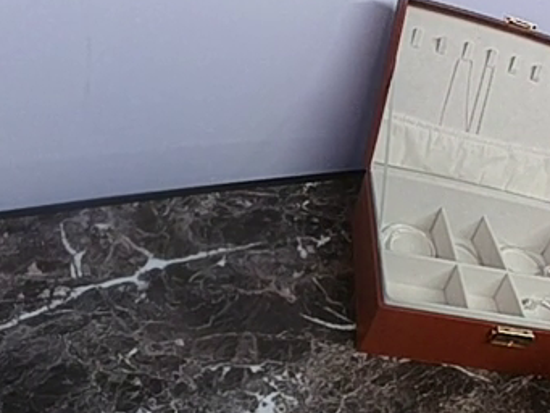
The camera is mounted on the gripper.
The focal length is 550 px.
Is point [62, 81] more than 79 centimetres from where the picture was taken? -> No
